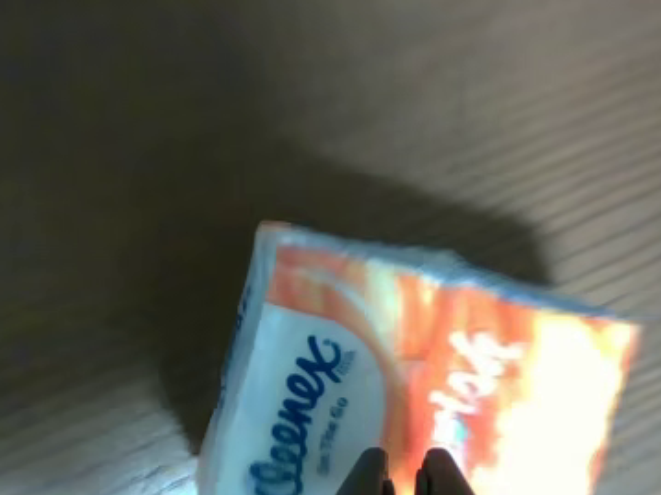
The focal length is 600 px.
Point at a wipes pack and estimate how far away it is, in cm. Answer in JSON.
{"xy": [407, 354], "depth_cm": 10.1}
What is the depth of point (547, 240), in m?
0.14
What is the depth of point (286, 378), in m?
0.10
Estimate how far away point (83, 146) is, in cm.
10.7
